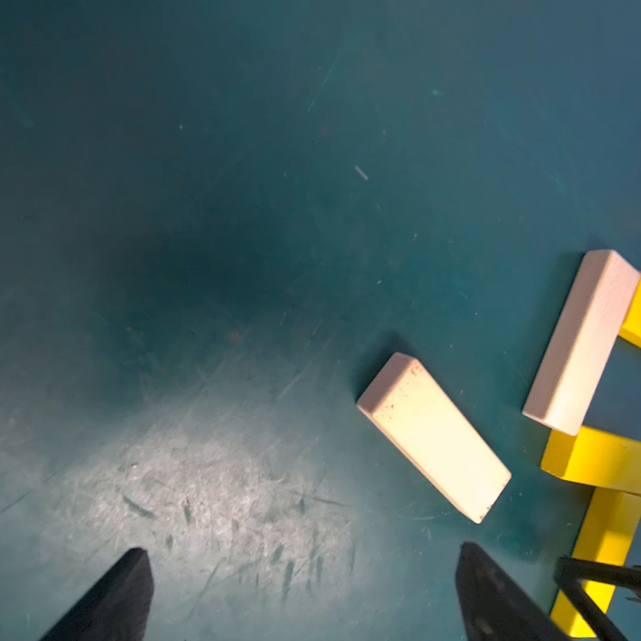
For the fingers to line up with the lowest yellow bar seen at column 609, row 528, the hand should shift 7.2 inches right.
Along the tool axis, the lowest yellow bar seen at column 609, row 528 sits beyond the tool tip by 3.4 inches.
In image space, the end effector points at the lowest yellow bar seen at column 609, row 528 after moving down.
